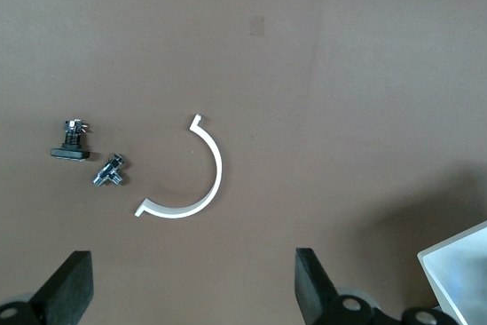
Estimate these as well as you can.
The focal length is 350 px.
viewer distance to the white curved strip seen at (x=208, y=196): 56 cm.
